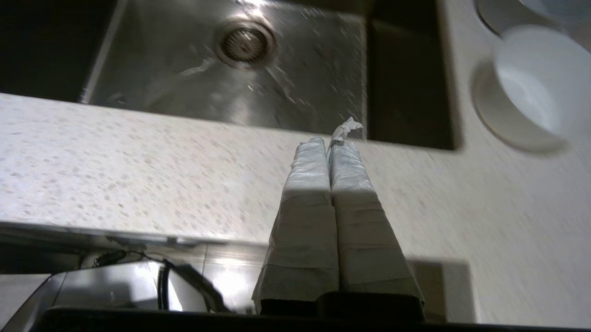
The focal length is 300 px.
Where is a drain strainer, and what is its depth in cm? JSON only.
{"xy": [245, 46], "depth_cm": 56.3}
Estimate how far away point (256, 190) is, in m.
0.247
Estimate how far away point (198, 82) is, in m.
0.526
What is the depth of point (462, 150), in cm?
27.9
